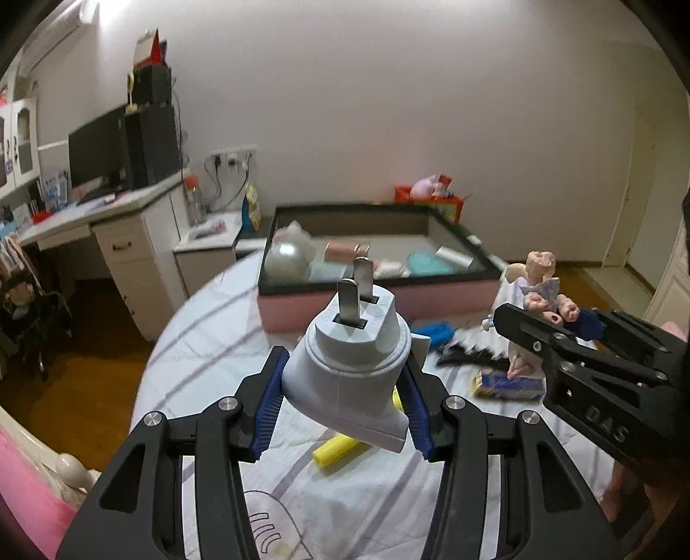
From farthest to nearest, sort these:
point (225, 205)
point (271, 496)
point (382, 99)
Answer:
1. point (225, 205)
2. point (382, 99)
3. point (271, 496)

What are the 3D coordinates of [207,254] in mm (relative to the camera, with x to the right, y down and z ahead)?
(-555, -124, 1032)

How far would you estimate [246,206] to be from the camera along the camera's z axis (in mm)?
1138

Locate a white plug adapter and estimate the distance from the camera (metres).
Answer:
[352,366], 0.082 metres

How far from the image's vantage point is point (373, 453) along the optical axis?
0.16 m

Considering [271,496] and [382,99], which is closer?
[271,496]

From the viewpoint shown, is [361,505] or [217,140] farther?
[217,140]

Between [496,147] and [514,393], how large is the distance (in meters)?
1.61

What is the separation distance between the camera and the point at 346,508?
0.13 metres

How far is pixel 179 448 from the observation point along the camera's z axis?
0.06m

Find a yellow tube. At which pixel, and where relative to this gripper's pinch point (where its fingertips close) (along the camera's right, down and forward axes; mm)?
(337, 448), offset (-1, 75, 22)

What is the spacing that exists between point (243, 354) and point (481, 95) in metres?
1.67

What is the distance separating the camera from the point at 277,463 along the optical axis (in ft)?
0.51

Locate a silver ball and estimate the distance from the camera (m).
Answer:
(285, 259), 0.251 m

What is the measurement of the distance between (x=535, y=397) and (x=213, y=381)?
307mm

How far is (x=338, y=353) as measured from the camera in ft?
0.27

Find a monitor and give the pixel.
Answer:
[108, 151]

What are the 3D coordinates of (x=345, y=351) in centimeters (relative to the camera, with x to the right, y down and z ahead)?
(0.2, 2.1, 8.1)

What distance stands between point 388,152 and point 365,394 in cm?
138.9

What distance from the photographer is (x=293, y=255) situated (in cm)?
25.6

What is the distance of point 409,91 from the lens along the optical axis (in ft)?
3.47

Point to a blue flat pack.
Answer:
(509, 381)

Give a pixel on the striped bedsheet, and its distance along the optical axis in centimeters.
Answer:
(207, 345), 24.5 centimeters
